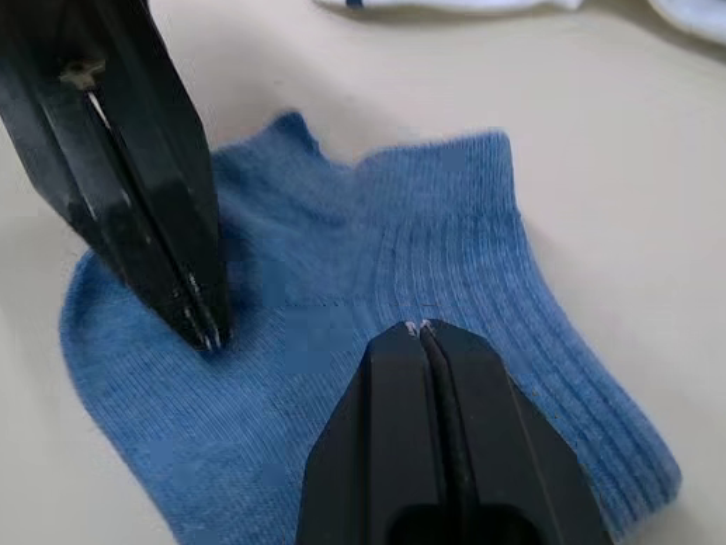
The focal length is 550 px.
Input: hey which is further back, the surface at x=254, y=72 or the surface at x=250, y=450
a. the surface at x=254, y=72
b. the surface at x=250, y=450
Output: a
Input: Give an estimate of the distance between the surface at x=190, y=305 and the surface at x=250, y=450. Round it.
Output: 3 cm
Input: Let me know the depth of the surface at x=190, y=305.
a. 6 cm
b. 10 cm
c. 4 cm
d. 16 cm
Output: b
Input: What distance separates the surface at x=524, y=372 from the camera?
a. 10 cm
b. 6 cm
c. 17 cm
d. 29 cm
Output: a
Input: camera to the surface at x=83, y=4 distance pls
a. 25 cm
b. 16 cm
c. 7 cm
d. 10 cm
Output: d
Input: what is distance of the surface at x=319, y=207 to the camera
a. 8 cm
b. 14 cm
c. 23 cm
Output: b
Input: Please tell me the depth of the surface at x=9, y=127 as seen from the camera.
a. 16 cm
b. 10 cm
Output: b
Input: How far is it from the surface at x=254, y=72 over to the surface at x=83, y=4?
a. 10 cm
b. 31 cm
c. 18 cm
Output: a
